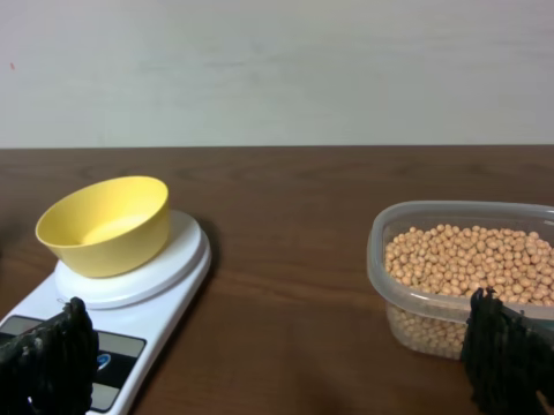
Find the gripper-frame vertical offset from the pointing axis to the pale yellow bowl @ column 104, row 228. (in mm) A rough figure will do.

Move the gripper 108 mm down.

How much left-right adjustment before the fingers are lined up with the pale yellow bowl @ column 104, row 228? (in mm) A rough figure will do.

It comes to 174 mm to the left.

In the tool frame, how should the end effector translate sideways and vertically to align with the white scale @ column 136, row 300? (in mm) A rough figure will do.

Go 113 mm to the left and 127 mm down.

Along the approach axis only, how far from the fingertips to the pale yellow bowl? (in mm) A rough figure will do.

That'd be 264 mm.

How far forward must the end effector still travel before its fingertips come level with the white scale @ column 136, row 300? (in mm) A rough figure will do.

I'd say 174 mm.

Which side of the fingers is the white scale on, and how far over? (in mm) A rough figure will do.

113 mm to the left or so.

